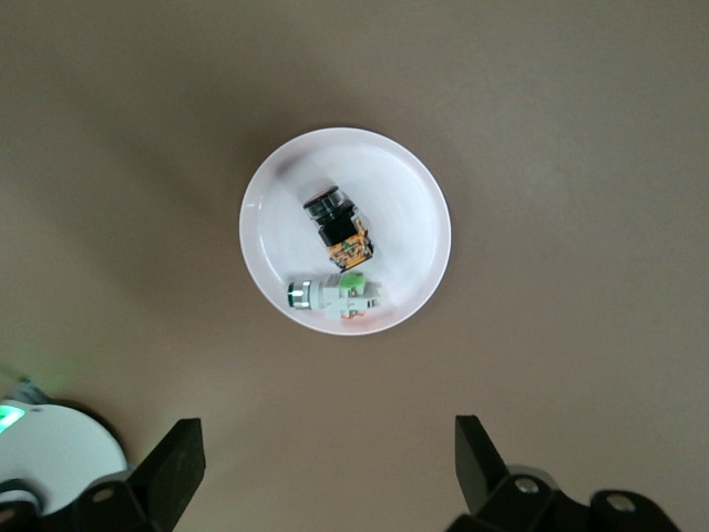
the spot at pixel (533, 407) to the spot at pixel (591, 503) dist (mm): 352
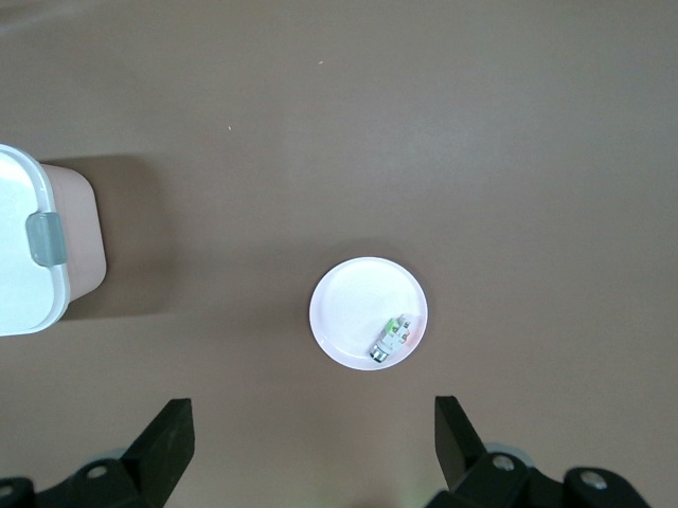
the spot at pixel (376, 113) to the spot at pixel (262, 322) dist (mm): 373
